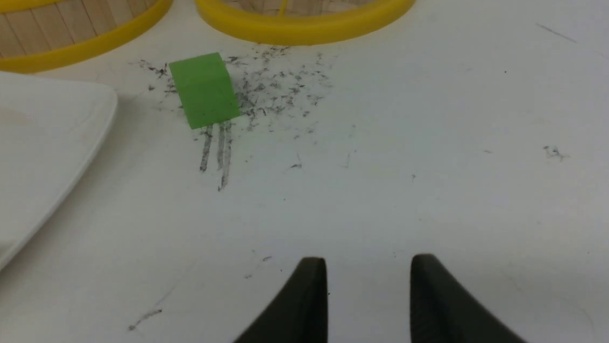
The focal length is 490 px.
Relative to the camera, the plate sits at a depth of 32.5 centimeters.
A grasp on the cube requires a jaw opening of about 3.6 centimeters.
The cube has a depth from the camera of 32.5 centimeters.
